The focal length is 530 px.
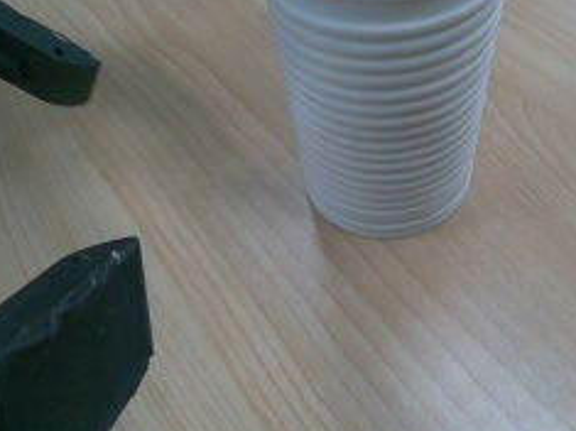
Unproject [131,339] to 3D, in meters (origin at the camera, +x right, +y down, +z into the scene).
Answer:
(-0.024, 0.019, 0.087)

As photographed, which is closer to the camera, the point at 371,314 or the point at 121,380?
the point at 121,380

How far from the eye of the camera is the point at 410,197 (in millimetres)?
193

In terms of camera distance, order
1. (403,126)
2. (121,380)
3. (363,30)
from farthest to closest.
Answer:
(403,126), (363,30), (121,380)

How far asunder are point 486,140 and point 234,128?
120 mm

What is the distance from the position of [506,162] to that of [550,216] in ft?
0.107

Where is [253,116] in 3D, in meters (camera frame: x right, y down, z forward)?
(-0.016, -0.049, 0.269)

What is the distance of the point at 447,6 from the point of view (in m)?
0.133

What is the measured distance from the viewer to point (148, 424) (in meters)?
0.188

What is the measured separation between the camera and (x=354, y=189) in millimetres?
195

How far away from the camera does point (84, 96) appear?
0.618 ft

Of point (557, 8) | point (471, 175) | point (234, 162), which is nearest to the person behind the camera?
point (471, 175)

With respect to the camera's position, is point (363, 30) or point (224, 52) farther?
point (224, 52)

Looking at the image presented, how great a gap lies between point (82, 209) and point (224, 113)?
3.16 inches

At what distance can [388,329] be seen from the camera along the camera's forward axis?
0.629 feet

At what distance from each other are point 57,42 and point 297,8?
0.258 ft

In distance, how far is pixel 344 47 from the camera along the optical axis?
0.469 feet

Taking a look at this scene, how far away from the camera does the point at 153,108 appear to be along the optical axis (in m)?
0.285

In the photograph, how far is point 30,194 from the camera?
263mm

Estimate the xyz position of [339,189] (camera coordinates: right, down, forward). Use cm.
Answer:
(2.0, -1.0, 20.0)

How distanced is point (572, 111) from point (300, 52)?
0.498 ft

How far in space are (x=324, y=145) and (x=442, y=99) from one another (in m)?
0.044

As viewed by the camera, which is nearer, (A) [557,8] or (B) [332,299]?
(B) [332,299]
